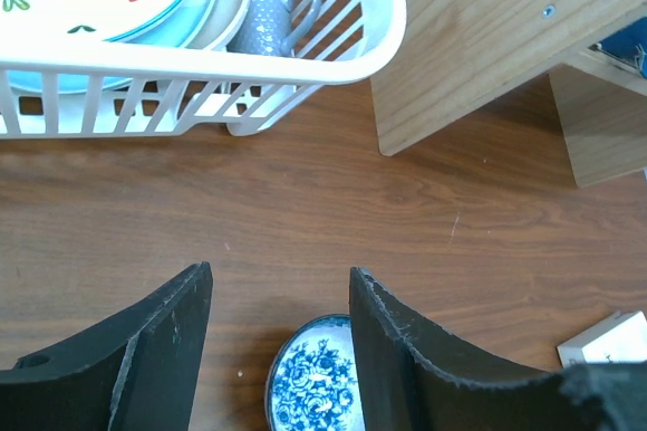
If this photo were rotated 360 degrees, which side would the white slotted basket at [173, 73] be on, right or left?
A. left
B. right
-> A
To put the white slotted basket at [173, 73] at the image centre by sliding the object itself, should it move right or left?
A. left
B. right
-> B
